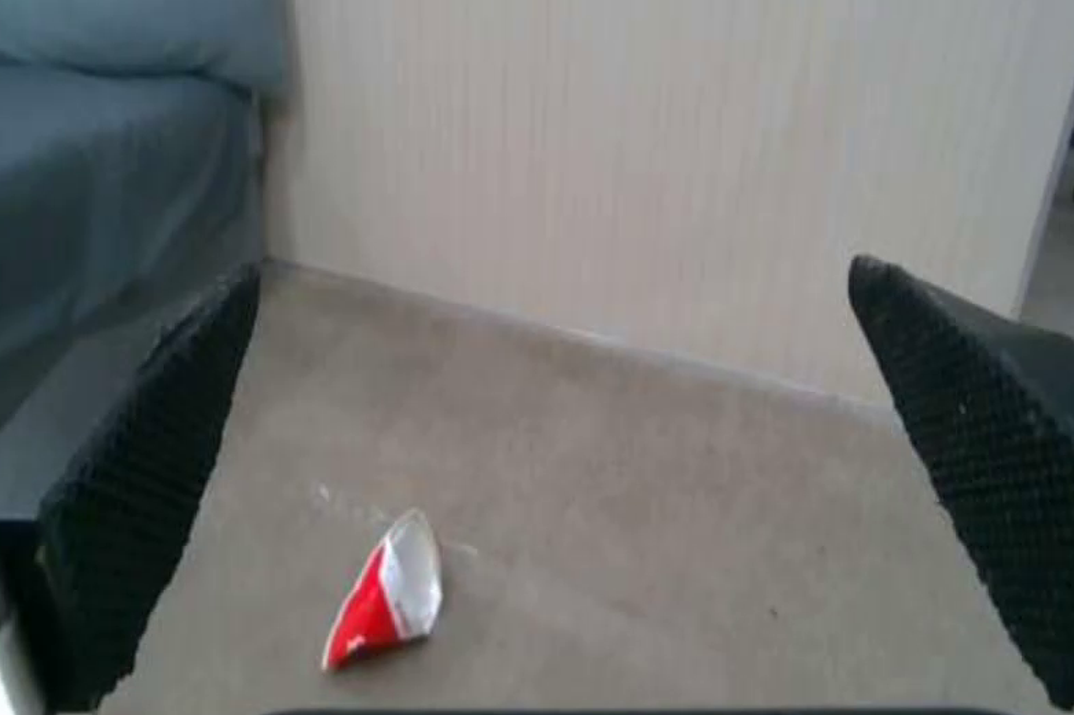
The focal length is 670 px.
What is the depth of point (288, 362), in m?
1.07
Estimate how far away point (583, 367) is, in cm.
108.9
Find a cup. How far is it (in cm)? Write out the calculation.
Location: (385, 596)
Edge pixels: (356, 581), (433, 624)
Size in pixels = sqrt((433 - 356)^2 + (624 - 581)^2) = 88 px
Physical size ≈ 8.5 cm
Depth = focal length * physical size / size in pixels = 670 * 8.5 / 88 = 64.7 cm
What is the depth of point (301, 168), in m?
1.25
